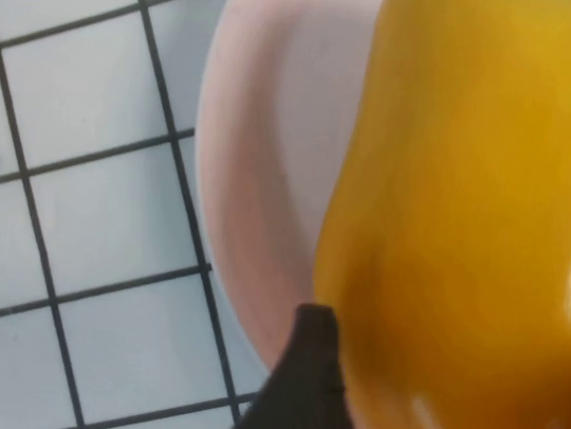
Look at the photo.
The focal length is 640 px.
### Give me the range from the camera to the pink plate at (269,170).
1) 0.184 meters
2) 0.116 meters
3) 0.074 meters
1)

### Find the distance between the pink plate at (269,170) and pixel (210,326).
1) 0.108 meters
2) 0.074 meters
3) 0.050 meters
3)

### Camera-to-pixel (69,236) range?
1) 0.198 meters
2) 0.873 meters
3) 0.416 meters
1)

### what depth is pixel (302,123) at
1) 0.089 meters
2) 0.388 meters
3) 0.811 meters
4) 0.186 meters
4)

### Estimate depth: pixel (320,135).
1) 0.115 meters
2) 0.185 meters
2)

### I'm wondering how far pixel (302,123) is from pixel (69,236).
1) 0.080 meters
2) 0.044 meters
1)

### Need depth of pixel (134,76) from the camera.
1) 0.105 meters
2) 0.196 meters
2)

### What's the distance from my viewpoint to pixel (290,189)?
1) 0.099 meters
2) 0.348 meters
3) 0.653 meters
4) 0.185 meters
4)

